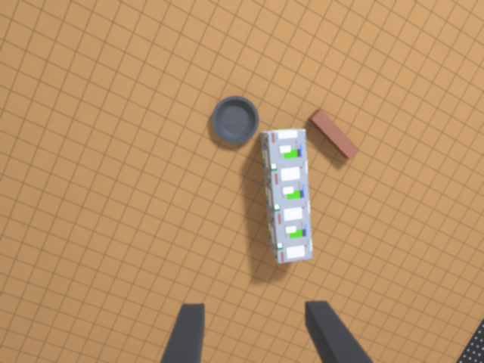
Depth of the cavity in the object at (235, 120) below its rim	0.3 in
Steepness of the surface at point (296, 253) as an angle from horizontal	0 deg
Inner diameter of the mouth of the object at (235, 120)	2.0 in
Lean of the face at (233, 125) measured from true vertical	90 deg
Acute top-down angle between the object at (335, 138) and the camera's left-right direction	44 deg
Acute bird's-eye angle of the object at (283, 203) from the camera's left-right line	84 deg
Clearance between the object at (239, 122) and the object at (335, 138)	2.6 in
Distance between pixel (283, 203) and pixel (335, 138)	4.4 in
